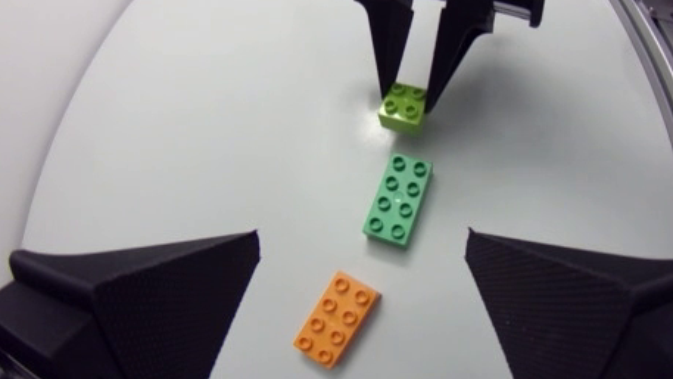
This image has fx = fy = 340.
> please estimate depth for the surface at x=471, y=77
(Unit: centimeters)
Estimated at 27.1cm.
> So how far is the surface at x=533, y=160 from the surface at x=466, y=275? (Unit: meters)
Around 0.106m.
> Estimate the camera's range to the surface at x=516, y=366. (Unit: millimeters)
Its depth is about 69mm.
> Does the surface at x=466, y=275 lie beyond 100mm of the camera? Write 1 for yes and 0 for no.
1
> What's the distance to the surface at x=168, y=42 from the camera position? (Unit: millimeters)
422mm, roughly.
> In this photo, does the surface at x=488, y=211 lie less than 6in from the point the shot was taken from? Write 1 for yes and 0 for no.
0
